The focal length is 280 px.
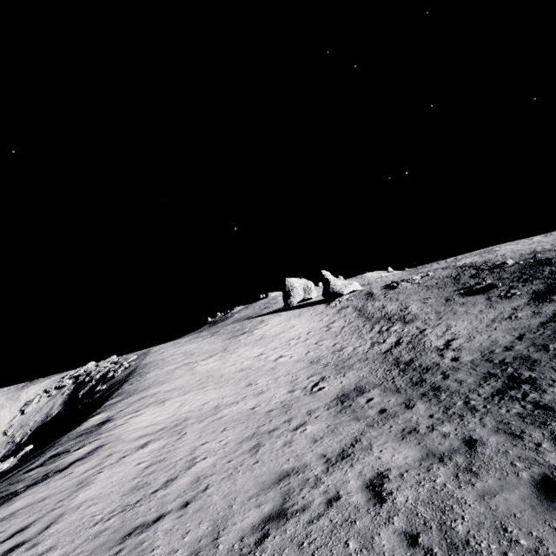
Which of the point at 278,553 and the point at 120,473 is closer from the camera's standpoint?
the point at 278,553

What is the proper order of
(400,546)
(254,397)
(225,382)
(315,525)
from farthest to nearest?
1. (225,382)
2. (254,397)
3. (315,525)
4. (400,546)

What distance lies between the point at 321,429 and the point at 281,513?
4931 millimetres

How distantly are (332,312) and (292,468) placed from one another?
35488 mm

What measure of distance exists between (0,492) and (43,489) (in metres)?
2.51

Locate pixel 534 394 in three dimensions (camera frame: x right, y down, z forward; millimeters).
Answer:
(8571, 3901, 9281)

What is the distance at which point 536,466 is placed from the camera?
5805mm

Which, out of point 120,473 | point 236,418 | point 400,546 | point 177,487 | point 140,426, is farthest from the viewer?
point 140,426

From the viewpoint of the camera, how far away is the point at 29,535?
25.3ft

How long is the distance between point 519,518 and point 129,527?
28.2ft

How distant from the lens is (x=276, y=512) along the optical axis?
636cm

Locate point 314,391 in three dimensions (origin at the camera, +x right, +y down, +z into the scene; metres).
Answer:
(2.21, 6.96, 17.08)

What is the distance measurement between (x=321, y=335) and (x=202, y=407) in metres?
18.8

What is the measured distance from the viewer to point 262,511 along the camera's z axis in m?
6.53

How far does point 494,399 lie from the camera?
9.77 metres

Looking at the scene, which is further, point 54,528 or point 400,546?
point 54,528

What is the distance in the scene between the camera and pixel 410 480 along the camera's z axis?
254 inches

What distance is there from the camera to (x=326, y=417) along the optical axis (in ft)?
40.1

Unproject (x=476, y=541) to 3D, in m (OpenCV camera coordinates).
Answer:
(3.15, 4.19, 4.41)

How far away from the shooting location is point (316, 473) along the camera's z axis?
7.68m

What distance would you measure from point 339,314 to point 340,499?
115ft

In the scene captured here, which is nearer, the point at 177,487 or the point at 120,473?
the point at 177,487

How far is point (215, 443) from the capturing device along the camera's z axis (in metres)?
11.6
